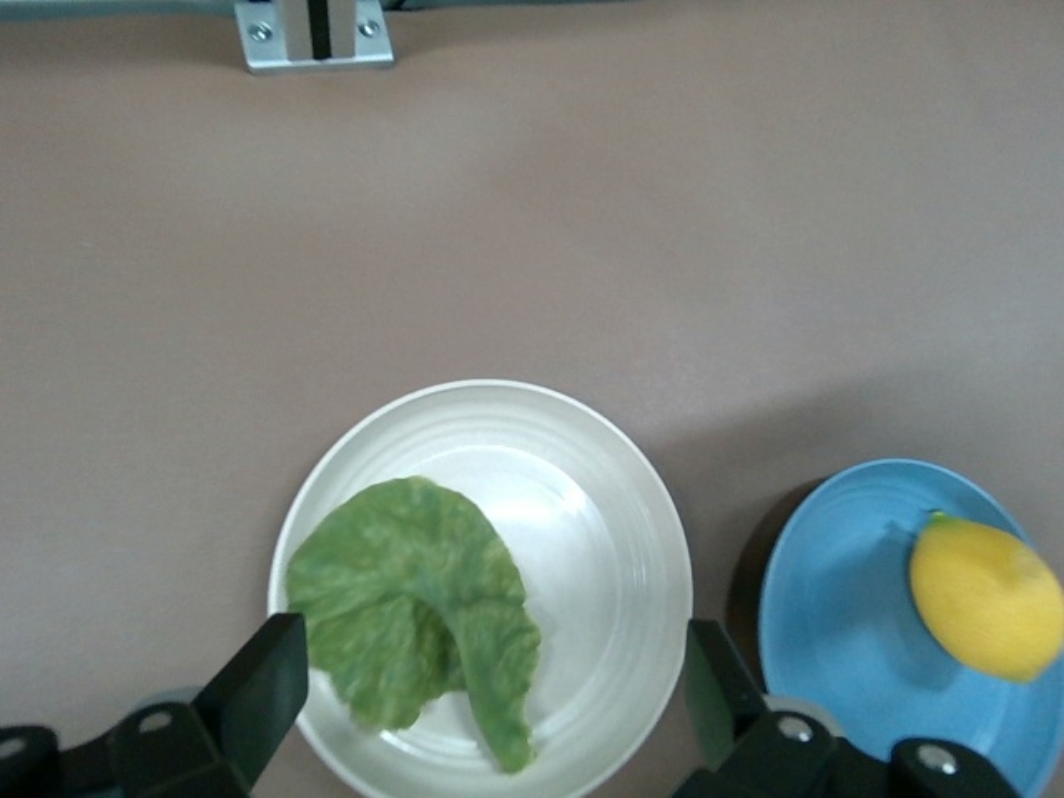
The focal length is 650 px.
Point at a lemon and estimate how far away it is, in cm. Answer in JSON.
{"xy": [988, 597], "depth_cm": 31.9}
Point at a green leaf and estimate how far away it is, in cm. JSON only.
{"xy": [404, 582], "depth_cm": 29.0}
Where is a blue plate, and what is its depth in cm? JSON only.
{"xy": [848, 647], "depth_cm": 35.0}
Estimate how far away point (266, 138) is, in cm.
34.2
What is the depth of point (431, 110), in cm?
37.0
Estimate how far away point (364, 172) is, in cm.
35.2
